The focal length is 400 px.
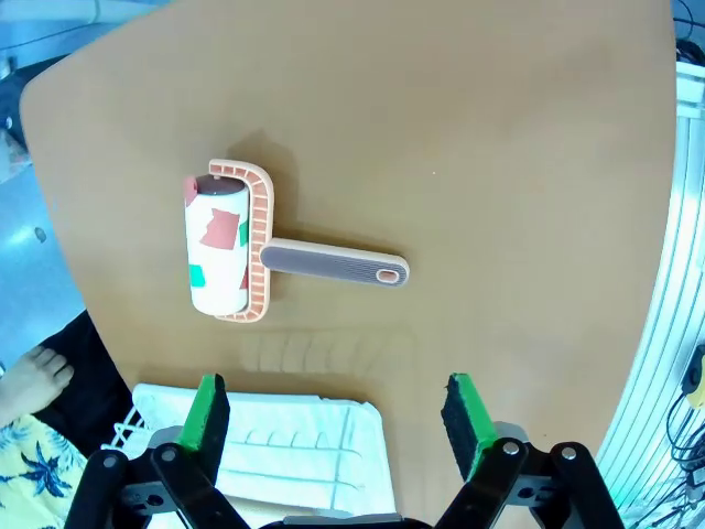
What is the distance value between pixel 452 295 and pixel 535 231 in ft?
0.28

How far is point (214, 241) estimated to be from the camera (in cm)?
28.5

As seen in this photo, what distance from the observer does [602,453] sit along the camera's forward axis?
515 mm

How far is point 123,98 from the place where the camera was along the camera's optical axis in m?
0.28

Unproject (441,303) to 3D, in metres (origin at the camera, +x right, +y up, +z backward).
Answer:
(0.074, -0.026, -0.328)

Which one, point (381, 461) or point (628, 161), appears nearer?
point (628, 161)

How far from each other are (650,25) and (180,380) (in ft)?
1.91

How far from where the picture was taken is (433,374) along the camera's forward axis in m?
0.37

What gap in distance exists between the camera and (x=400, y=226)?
0.986 ft

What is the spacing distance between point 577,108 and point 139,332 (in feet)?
1.57

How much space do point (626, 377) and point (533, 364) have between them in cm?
11.4

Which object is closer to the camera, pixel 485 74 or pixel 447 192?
pixel 485 74

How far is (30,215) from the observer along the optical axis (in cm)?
143.5

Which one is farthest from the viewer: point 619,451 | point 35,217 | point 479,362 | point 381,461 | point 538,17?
point 35,217

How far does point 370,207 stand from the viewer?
0.30m

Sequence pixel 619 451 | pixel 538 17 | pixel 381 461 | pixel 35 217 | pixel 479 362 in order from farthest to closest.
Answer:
pixel 35 217 → pixel 619 451 → pixel 381 461 → pixel 479 362 → pixel 538 17

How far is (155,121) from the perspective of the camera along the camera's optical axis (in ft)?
0.94

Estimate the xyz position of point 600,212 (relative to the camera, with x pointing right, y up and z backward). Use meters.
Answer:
(0.191, 0.046, -0.264)

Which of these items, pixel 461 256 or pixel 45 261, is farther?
pixel 45 261

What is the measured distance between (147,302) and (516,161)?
1.230ft

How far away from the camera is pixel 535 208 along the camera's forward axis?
27.5 centimetres

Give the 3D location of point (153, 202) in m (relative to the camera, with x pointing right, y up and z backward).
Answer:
(-0.179, 0.063, -0.325)

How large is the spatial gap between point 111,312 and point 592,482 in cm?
47.4
